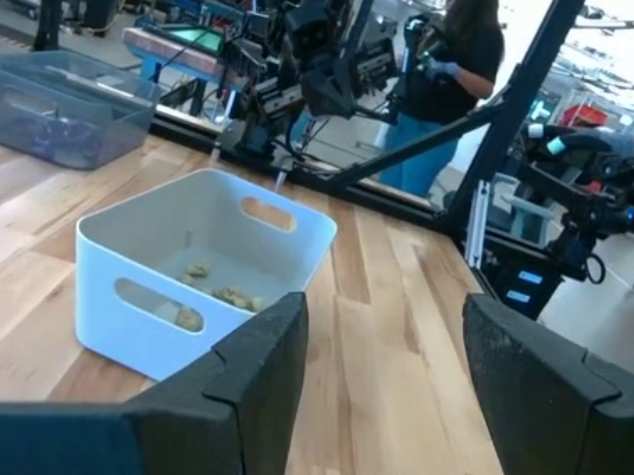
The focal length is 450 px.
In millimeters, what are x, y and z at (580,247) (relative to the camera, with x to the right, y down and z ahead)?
(485, 19, 793)

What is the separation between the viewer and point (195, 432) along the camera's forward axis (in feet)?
0.150

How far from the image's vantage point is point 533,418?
0.072 meters

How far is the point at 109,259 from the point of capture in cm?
25.5

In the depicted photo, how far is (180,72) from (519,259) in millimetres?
1400

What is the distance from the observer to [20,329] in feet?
0.980

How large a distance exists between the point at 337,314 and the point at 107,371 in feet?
0.691

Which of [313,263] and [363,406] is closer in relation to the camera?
[363,406]

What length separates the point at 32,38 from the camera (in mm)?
4094

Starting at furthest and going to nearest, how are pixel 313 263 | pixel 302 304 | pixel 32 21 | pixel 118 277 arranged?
pixel 32 21
pixel 313 263
pixel 118 277
pixel 302 304

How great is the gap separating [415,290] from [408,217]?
0.251m

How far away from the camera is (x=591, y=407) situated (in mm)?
57

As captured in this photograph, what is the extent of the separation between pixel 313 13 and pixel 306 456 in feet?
1.524

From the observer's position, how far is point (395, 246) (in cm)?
64.7

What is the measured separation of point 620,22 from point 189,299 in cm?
461.2

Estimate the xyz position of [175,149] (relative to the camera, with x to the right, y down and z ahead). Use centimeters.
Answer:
(-21.1, -13.3, 69.4)

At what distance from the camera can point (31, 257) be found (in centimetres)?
36.5

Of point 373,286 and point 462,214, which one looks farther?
point 462,214

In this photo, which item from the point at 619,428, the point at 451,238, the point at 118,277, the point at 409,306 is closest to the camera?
the point at 619,428

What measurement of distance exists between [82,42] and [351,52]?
4.881m

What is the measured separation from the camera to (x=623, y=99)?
348.4 centimetres

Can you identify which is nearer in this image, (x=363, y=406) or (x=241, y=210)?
(x=363, y=406)

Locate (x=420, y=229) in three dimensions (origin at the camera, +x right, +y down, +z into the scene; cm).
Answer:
(17.8, -1.3, 76.2)
